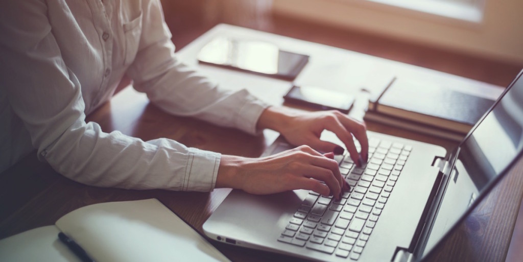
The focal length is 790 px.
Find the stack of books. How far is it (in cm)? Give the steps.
Location: (428, 108)
Opposite edges: (369, 103), (486, 111)
Size in pixels = √((486 − 369)² + (111 − 103)²) = 117 px
Real size ≈ 20.1 cm
Depth = focal length × real size / size in pixels = 790 × 20.1 / 117 = 135.7 cm
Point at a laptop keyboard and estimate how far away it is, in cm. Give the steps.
Location: (353, 206)
Opposite edges: (307, 247), (405, 145)
Size in pixels = √((405 − 307)² + (247 − 145)²) = 141 px
Real size ≈ 19.9 cm
Depth = focal length × real size / size in pixels = 790 × 19.9 / 141 = 111.5 cm
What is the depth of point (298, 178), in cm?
111.3
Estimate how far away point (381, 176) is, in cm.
119.3
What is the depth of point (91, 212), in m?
1.069
